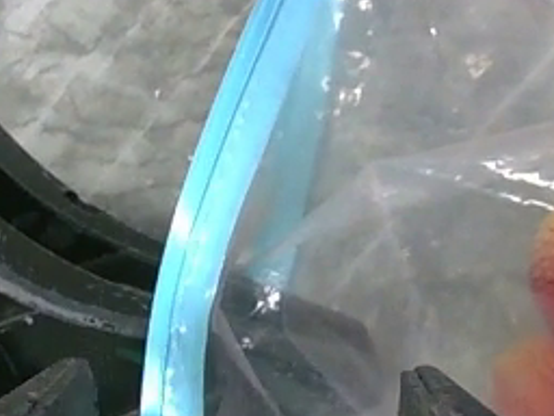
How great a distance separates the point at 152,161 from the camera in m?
0.25

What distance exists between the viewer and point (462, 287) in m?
0.23

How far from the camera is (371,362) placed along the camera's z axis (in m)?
0.23

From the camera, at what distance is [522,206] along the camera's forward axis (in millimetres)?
226

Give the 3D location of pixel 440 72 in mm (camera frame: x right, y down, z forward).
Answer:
(45, -37, 239)

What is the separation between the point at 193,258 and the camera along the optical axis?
16.3cm

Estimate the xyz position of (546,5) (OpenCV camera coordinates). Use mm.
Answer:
(73, -54, 235)

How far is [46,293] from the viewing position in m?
0.16

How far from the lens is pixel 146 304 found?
0.17 metres

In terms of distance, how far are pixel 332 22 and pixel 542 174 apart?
7.2 centimetres

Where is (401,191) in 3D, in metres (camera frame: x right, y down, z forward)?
(0.034, -0.004, 0.237)

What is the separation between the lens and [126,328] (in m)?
0.17

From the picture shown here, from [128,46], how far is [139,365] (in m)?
0.12

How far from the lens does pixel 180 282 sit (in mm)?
161
